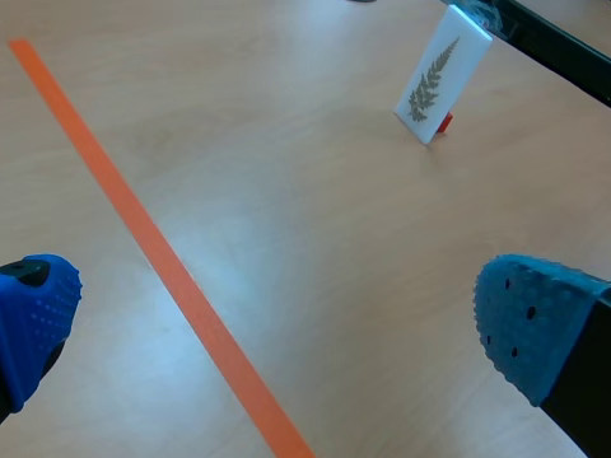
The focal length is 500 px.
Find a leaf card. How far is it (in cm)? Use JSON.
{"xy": [441, 78], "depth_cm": 43.9}
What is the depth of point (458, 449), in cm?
29.7
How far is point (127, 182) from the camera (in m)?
0.385
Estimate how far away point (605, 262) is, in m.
0.408
